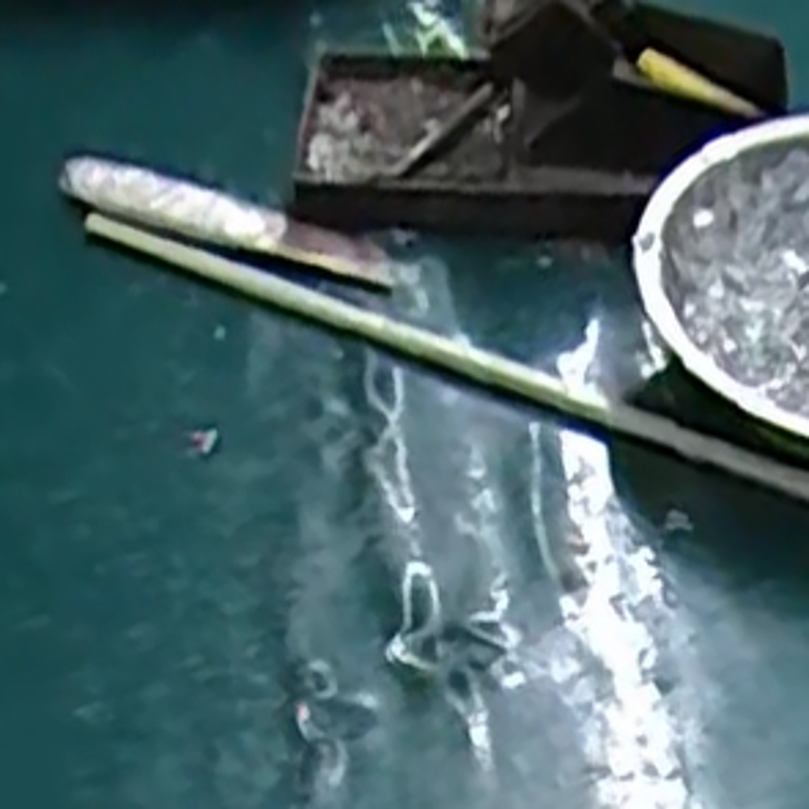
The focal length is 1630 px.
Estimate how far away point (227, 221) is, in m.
0.46
